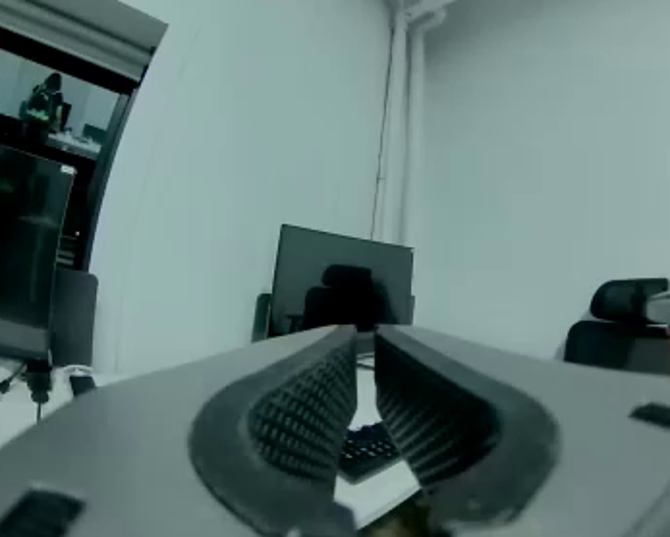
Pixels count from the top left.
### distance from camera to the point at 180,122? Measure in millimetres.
Somewhere near 779mm.

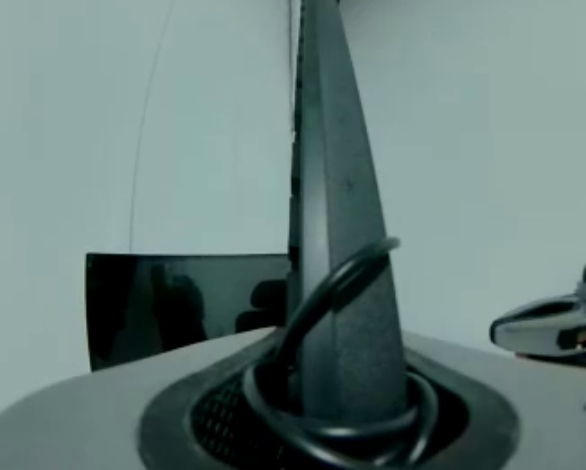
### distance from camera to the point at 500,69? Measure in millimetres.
Somewhere near 736mm.

